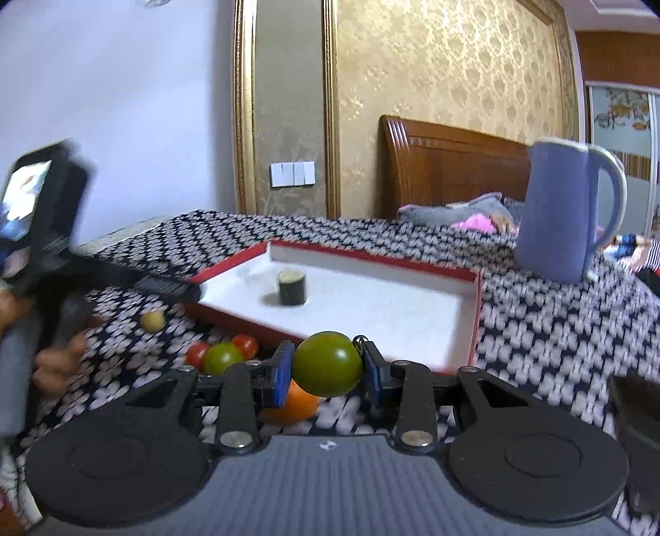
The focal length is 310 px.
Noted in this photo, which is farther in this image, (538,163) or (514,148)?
(514,148)

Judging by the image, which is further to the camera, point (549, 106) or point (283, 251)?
point (549, 106)

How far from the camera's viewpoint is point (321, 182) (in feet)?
3.889

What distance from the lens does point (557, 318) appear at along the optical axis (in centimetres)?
28.4

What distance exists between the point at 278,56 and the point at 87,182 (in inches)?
44.02

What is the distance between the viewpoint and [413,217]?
1.188 meters

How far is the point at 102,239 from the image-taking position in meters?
0.715

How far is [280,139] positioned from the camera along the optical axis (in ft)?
3.495

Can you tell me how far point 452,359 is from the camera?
0.255m

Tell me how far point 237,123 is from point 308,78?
13.17 inches

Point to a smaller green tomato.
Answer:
[223,358]

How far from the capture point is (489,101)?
143.7 cm

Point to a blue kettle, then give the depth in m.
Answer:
[565, 210], 0.370 m

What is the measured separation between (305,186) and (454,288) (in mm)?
916

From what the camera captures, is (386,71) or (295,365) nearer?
(295,365)

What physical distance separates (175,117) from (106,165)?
0.316m

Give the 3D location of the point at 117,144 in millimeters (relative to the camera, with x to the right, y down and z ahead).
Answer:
(-756, -473, 849)

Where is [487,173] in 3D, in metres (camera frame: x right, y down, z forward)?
(0.870, -0.552, 1.445)

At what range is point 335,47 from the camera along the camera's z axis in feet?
3.243
